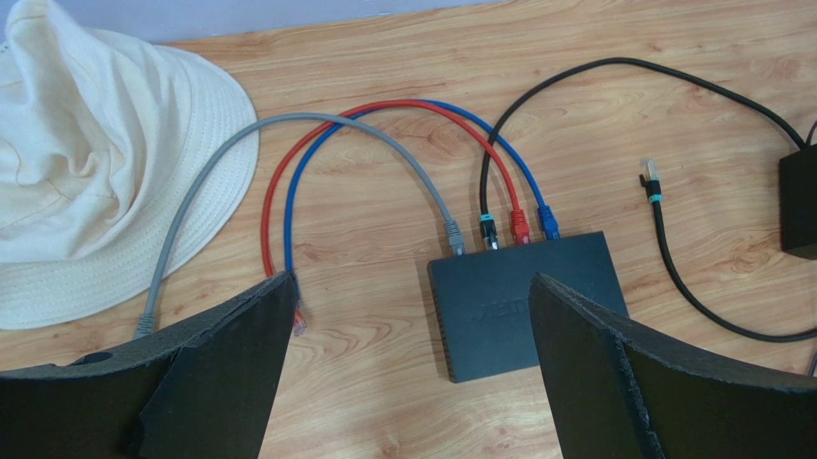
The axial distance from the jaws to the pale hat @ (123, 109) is 0.183 meters.
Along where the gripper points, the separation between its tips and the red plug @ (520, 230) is 0.158 meters.
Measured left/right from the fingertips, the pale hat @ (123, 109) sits 0.217 meters to the left.
